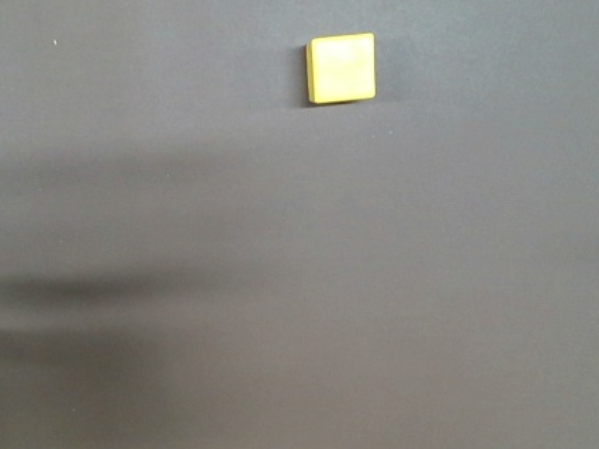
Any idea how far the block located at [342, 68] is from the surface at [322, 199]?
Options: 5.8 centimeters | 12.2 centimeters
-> 12.2 centimeters
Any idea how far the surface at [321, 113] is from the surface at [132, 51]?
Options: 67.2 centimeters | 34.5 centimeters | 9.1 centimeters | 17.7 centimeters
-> 17.7 centimeters
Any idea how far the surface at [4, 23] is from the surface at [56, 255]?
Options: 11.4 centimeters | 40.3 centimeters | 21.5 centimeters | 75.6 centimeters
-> 21.5 centimeters
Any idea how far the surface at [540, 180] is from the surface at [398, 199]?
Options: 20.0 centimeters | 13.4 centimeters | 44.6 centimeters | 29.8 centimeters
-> 13.4 centimeters
